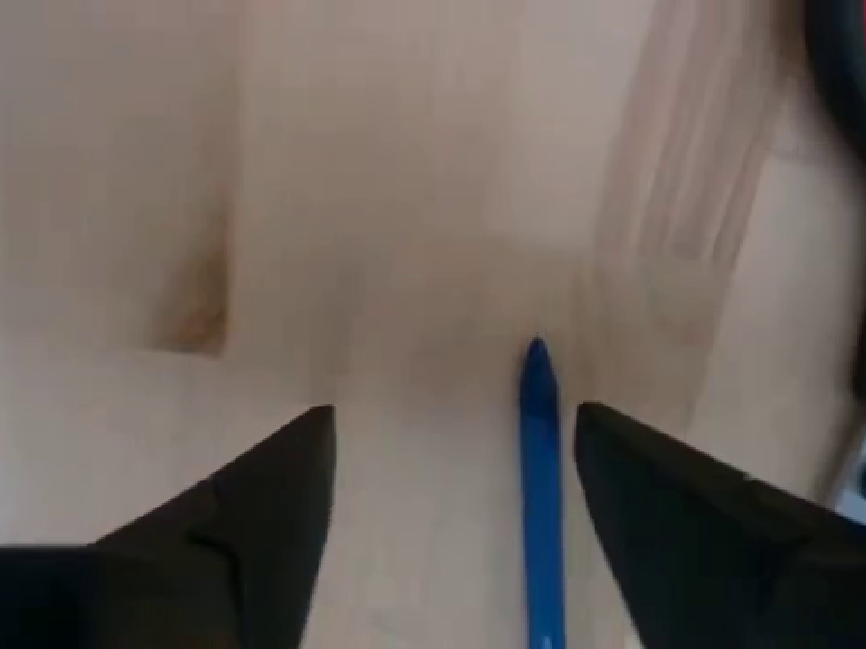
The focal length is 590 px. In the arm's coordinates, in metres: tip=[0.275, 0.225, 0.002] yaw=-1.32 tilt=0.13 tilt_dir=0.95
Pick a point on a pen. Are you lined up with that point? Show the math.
Pen: pixel (543, 505)
Spot straight below the gripper: (453, 408)
Offset right in the picture ≈ 0.019 m
Offset up in the picture ≈ -0.021 m
Picture right, in the arm's axes = (cos(yaw), sin(yaw)) = (cos(-1.32), sin(-1.32)) = (0.248, -0.969)
Picture up, in the arm's axes = (-sin(yaw), cos(yaw)) = (0.969, 0.248)
Move = offset right * picture right + offset up * picture up = 0.019 * (0.248, -0.969) + (-0.021) * (0.969, 0.248) = (-0.016, -0.024) m
Target = tip + move = (0.275, 0.225) + (-0.016, -0.024) = (0.259, 0.201) m
Length of the move = sqrt((-0.016)^2 + (-0.024)^2) = 0.029 m
Lined up (within 0.02 m)? 0.029 >= 0.02, so no
